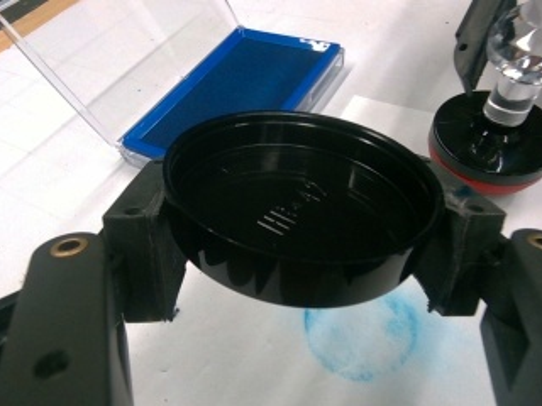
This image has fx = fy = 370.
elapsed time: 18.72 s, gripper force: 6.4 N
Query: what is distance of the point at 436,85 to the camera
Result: Roughly 23.3 centimetres
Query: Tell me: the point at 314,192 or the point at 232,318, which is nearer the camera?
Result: The point at 314,192
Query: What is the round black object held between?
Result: The gripper's two black jaws
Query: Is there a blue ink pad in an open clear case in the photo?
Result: Yes, there is.
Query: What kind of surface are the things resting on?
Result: A white tabletop with paper
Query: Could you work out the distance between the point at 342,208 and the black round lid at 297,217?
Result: Roughly 1.0 centimetres
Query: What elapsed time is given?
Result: The elapsed time given is 18.72 s.
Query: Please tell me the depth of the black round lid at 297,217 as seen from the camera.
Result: Roughly 7.5 centimetres
